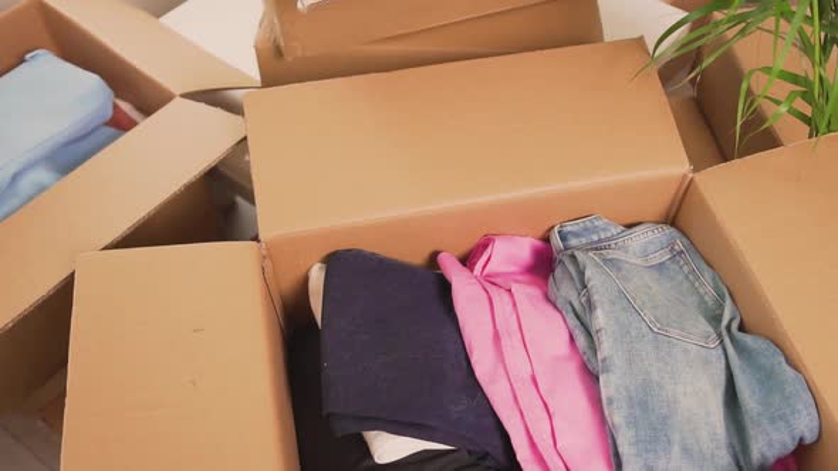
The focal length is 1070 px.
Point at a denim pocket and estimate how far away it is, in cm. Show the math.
Location: (668, 292)
Endpoints: (602, 250), (720, 336)
Span in pixels = sqrt((720 - 602)^2 + (336 - 250)^2) = 146 px
Actual span ≈ 16.0 cm
Depth = focal length * actual span / span in pixels = 1070 * 16.0 / 146 = 117.3 cm
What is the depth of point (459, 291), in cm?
117.8
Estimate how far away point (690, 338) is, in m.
1.129
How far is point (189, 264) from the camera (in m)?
1.123
